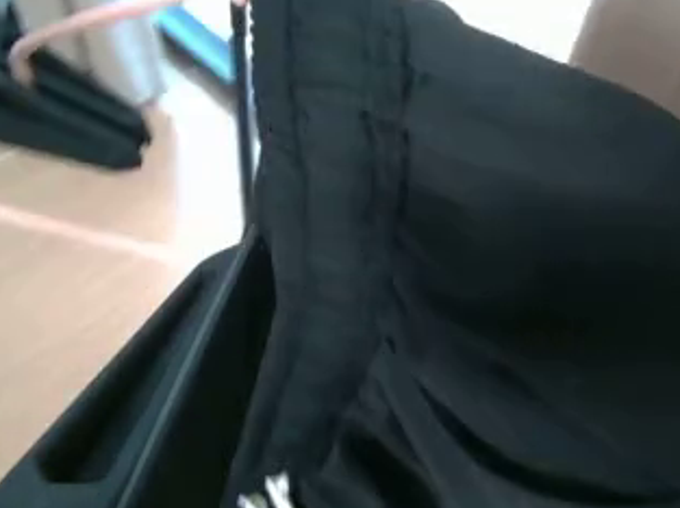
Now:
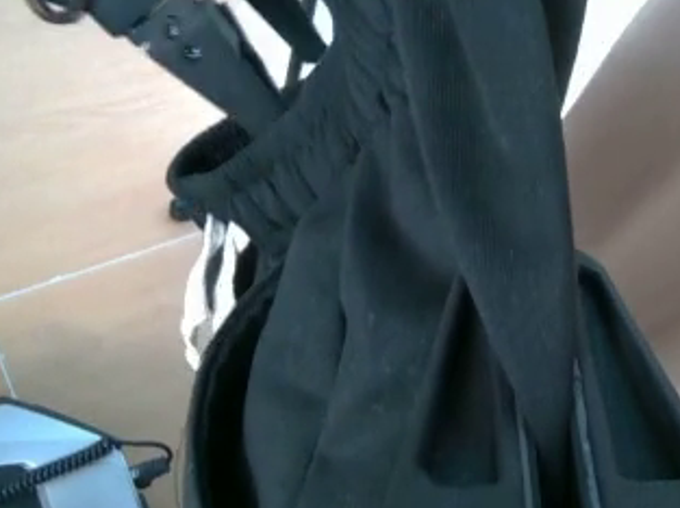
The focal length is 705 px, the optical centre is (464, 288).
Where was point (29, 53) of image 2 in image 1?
out of view
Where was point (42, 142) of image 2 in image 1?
[28, 391]
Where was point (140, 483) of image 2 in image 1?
out of view
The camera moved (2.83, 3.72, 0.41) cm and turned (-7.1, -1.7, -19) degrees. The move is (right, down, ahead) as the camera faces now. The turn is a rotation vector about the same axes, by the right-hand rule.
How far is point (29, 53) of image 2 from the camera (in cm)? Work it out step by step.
Same point in image 1: out of view, so can't triangulate
Estimated depth ≈ 134.9 cm
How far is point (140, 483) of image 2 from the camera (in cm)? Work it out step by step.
Same point in image 1: out of view, so can't triangulate
Estimated depth ≈ 93.6 cm
